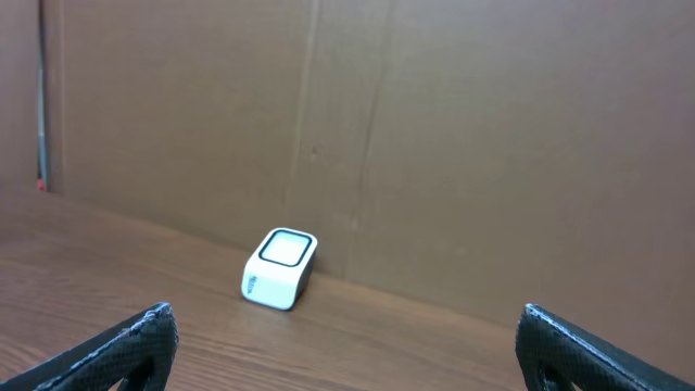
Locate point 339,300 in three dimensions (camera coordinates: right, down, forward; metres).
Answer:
(-0.009, 0.181, 0.599)

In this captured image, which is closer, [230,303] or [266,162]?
[230,303]

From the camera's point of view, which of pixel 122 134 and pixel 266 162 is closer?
pixel 266 162

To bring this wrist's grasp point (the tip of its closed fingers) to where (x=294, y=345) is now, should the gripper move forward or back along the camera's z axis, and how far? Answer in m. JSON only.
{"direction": "forward", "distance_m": 0.373}

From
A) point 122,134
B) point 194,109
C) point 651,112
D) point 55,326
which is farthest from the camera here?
point 122,134

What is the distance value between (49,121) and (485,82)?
1.015m

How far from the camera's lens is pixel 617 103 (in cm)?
50.1

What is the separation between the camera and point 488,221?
58.0 centimetres

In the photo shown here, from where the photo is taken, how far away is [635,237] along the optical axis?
1.707 feet

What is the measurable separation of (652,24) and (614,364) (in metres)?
0.614

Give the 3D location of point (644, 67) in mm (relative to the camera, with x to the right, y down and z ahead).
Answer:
(417, -175, 485)

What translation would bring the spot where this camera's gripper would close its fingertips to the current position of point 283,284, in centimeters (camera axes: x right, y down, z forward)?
(-9.1, 10.1, 43.5)

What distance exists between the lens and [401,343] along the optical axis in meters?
0.508

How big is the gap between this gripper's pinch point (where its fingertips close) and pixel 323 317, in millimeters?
473

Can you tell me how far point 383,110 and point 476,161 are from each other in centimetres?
17.5

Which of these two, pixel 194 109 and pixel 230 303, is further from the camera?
pixel 194 109

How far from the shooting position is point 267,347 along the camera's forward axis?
1.499 ft

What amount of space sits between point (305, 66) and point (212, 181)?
0.309 meters

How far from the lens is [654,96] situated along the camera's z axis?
48.7cm

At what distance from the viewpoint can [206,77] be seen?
0.704 m

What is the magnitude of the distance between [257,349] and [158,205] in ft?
1.640

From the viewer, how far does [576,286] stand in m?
0.555

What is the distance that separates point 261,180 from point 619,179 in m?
0.601

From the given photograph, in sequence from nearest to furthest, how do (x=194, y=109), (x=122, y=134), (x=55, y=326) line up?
(x=55, y=326), (x=194, y=109), (x=122, y=134)

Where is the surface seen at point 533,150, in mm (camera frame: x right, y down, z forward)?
(293, -67, 543)

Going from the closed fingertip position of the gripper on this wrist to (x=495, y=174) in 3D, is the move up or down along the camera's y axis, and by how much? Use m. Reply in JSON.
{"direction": "up", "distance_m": 0.066}

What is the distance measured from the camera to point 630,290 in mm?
533
